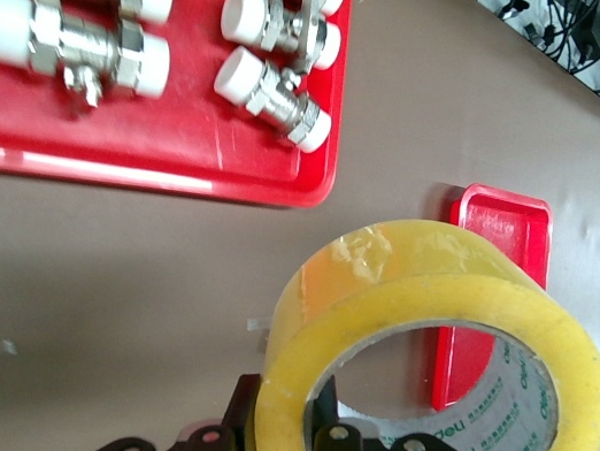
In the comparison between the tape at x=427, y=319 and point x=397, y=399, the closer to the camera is the tape at x=427, y=319.
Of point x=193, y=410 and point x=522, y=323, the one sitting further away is point x=193, y=410.
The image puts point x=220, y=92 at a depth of 36.8 centimeters.
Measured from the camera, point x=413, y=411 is 58.3 centimeters away.
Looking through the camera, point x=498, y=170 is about 68.0 centimeters away.
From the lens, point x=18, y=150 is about 29.5 centimeters away.
